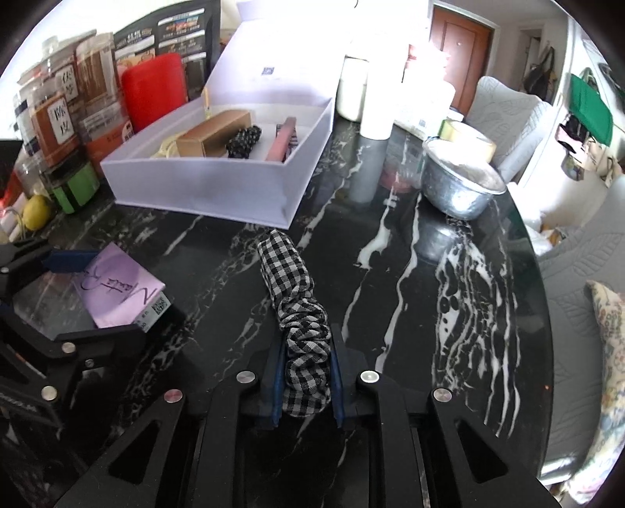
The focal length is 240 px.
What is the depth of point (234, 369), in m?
0.126
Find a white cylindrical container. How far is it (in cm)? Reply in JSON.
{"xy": [385, 111], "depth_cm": 28.4}
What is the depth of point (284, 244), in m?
0.124
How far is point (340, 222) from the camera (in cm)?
20.0
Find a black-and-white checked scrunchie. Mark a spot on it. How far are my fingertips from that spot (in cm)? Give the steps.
Where the fingertips would meet: pixel (309, 333), depth ≈ 12.9 cm
Black-and-white checked scrunchie: pixel (302, 320), depth ≈ 10.0 cm
Ahead = object depth - fingertip depth = 10.0 - 12.9 = -2.9 cm
Right of the fingertips ≈ -0.3 cm
Down from the fingertips ≈ -1.4 cm
Distance = sqrt(ahead^2 + right^2 + down^2) = sqrt((-2.9)^2 + (-0.3)^2 + (-1.4)^2) = 3.2 cm
